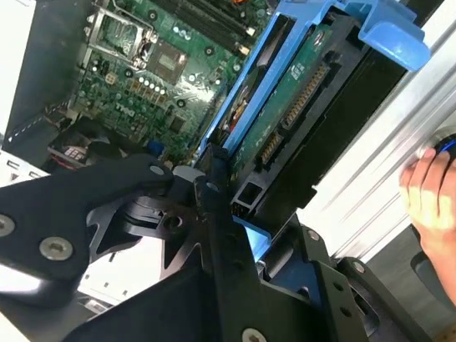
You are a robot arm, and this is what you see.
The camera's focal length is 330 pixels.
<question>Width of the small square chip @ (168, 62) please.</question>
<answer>I'd estimate 4.0 centimeters.</answer>
